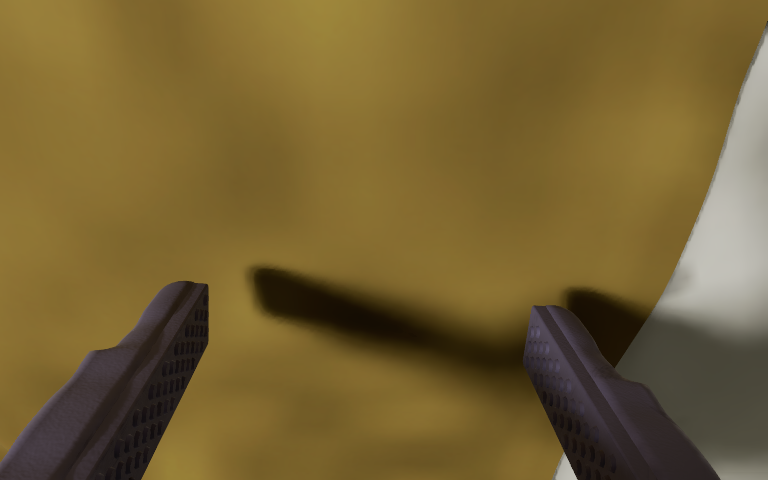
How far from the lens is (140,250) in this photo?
0.183 m

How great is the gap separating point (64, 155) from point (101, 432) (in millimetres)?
90

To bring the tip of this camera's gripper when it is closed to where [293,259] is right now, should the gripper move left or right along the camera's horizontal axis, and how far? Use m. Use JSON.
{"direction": "left", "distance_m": 0.022}

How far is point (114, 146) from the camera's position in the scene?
0.164 meters

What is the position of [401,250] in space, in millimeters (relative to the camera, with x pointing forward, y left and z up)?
(183, -5, -3)

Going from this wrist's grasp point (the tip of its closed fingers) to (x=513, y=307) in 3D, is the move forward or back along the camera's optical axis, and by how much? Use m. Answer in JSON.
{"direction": "forward", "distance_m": 0.029}

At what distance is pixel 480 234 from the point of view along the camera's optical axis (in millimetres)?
180

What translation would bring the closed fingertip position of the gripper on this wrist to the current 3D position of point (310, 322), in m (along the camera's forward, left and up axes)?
(0.033, 0.019, -0.004)

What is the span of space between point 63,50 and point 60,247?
0.059 m

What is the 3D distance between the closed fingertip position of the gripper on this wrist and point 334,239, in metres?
0.028

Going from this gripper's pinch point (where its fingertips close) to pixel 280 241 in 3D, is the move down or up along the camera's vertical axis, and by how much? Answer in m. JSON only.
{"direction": "up", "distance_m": 0.021}

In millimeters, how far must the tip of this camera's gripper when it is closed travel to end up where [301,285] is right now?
33

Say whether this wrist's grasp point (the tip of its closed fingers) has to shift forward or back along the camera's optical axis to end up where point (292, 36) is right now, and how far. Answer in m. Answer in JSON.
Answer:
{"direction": "back", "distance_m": 0.020}

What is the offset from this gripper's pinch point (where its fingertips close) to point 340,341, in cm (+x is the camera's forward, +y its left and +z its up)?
(3.8, 1.0, -1.0)

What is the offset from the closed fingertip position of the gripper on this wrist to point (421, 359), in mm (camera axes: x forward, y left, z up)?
(42, -16, -17)

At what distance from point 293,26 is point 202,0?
20mm

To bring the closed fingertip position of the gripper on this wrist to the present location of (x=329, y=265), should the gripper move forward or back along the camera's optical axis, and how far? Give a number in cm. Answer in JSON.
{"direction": "forward", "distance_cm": 2.0}

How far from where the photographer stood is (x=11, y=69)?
15.2cm

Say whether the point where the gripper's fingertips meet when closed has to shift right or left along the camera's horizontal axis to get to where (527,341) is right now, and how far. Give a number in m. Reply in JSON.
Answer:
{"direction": "right", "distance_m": 0.040}

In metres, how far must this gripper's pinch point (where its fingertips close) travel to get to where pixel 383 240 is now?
0.026
